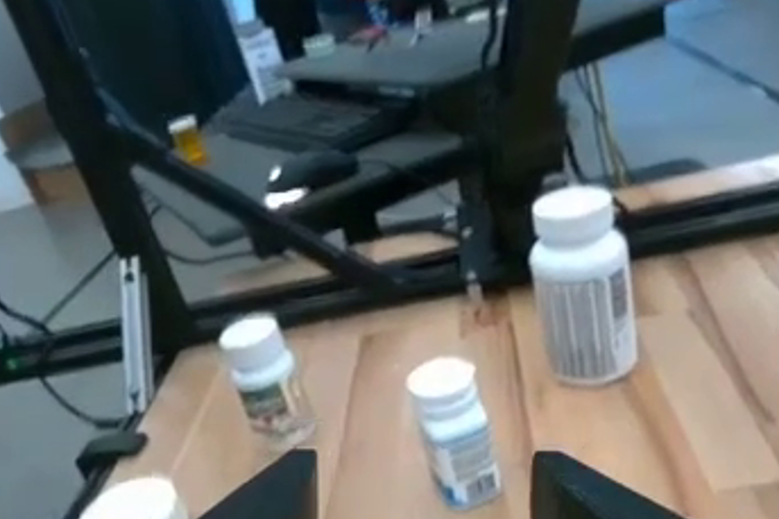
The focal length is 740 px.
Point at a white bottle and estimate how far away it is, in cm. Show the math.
Position in the image: (578, 254)
Opposite edges: (572, 186), (592, 384)
Size in the image = sqrt((592 - 572)^2 + (384 - 186)^2) = 199 px
Real size: about 13.9 cm
Distance = focal length * real size / size in the image = 740 * 13.9 / 199 = 51.7 cm
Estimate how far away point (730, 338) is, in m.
0.531
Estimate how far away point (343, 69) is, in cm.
115.0
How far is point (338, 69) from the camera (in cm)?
116.2
